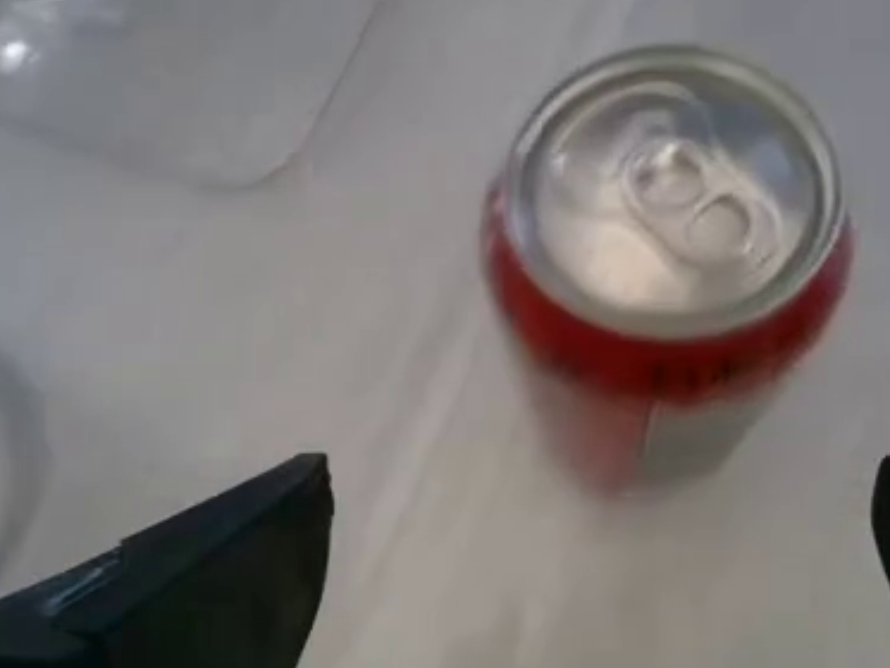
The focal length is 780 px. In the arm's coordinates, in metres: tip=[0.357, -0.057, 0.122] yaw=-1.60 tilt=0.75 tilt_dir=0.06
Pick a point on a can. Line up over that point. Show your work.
Can: pixel (669, 234)
Going straight down, the gripper lands at: (581, 592)
Error right in the image ≈ 0.015 m
Error up in the image ≈ 0.040 m
Image right, in the arm's axes = (cos(yaw), sin(yaw)) = (cos(-1.60), sin(-1.60)) = (-0.029, -1.000)
Image up, in the arm's axes = (-sin(yaw), cos(yaw)) = (1.000, -0.029)
Move = error right * image right + error up * image up = 0.015 * (-0.029, -1.000) + 0.040 * (1.000, -0.029) = (0.040, -0.016) m
Goal = tip + move = (0.357, -0.057) + (0.040, -0.016) = (0.397, -0.073) m
Distance to move = sqrt(0.040^2 + (-0.016)^2) = 0.043 m
Lined up to begin with (within 0.02 m)? 0.043 >= 0.02, so no
